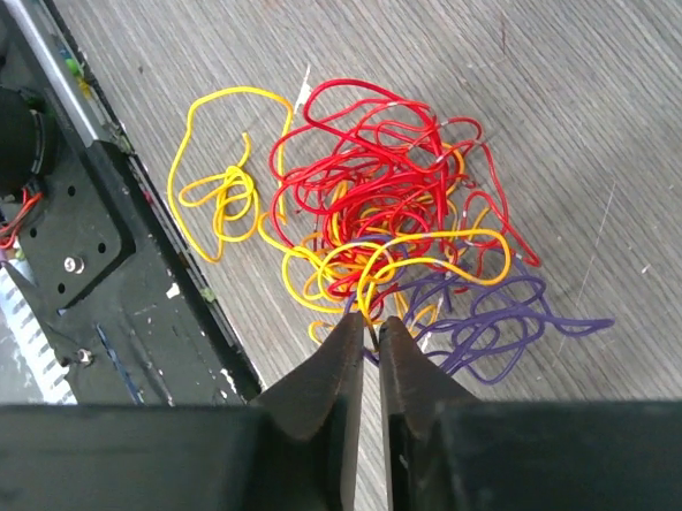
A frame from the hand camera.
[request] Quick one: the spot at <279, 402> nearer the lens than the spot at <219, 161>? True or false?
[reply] True.
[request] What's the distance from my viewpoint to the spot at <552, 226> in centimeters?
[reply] The spot at <552, 226> has a depth from the camera of 19.4 centimeters.
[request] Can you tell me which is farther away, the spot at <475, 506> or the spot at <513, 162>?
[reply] Comparing how far the spot at <475, 506> and the spot at <513, 162> are from the camera, the farther is the spot at <513, 162>.
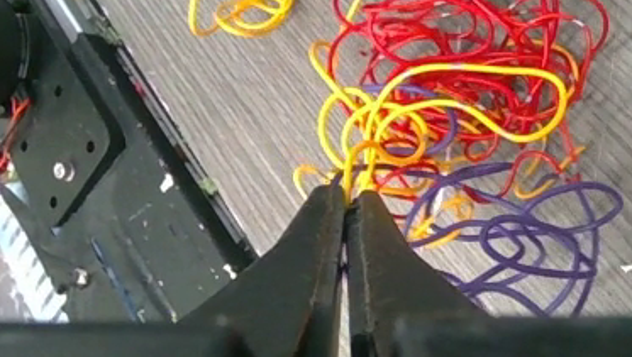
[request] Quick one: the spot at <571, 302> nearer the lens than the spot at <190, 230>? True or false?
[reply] True.
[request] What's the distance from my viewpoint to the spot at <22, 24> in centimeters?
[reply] The spot at <22, 24> has a depth from the camera of 38.8 centimeters.
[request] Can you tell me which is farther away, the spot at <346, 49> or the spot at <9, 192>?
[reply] Comparing how far the spot at <346, 49> and the spot at <9, 192> are from the camera, the farther is the spot at <9, 192>.
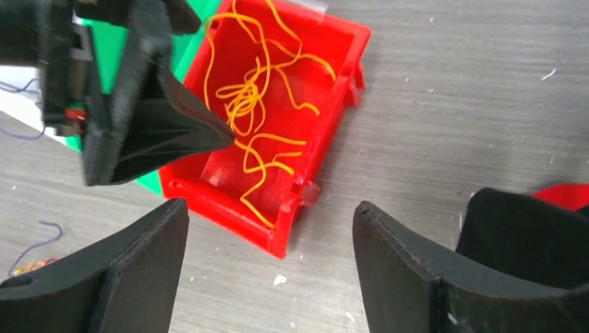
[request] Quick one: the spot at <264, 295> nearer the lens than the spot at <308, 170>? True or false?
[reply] False.
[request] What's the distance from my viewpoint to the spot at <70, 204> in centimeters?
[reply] The spot at <70, 204> has a depth from the camera of 41.1 centimeters.
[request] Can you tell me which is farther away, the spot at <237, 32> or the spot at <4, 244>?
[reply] Comparing how far the spot at <237, 32> and the spot at <4, 244> are from the camera, the farther is the spot at <4, 244>.
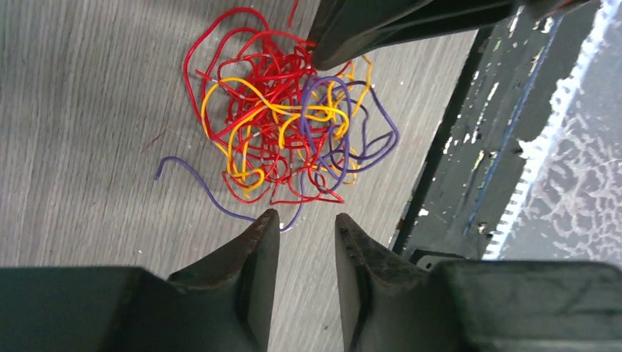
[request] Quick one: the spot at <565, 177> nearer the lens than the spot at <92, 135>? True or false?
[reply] False.
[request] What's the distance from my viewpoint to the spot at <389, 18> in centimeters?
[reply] The spot at <389, 18> has a depth from the camera of 9.5 centimeters.
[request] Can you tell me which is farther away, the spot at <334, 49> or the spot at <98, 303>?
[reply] Comparing how far the spot at <334, 49> and the spot at <98, 303> are from the camera, the farther is the spot at <334, 49>.
